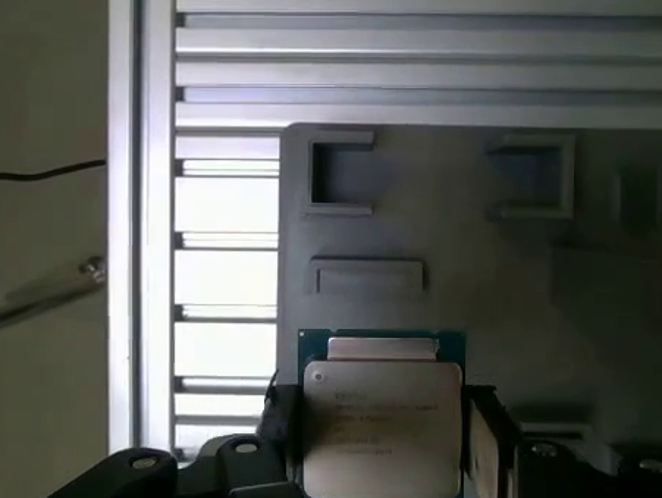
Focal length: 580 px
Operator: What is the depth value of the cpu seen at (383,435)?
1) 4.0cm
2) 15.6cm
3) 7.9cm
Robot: 2
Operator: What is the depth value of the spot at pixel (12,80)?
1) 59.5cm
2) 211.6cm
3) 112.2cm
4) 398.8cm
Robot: 3
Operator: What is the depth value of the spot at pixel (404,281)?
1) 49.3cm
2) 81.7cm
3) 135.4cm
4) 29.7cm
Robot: 4
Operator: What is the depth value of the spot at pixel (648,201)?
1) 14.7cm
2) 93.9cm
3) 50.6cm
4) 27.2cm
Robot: 4
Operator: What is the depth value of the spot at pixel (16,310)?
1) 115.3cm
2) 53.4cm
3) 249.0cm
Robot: 1
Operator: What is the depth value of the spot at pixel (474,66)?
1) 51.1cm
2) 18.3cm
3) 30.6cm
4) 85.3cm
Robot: 3
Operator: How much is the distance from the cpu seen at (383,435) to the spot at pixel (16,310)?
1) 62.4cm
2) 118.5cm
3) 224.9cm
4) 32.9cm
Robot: 2
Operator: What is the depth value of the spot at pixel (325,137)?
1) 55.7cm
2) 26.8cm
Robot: 2
